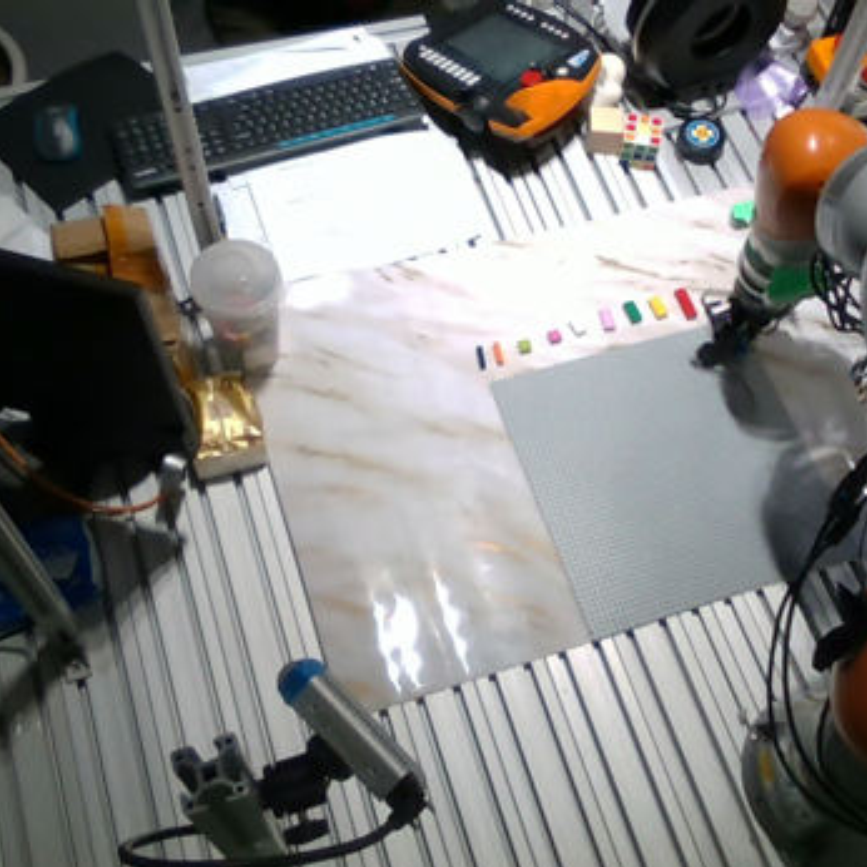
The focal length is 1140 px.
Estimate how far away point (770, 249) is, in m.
1.341
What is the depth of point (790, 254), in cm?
133.0
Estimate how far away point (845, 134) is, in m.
1.206
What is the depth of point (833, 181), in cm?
109.6
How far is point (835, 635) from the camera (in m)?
1.021
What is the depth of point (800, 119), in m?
1.211
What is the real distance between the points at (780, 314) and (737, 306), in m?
0.096
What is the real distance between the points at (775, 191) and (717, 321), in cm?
29.2
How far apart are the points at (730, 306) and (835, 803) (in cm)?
65.0
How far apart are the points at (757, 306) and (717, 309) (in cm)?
5.9
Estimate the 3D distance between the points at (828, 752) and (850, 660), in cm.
9.4
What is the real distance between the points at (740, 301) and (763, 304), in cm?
3.5
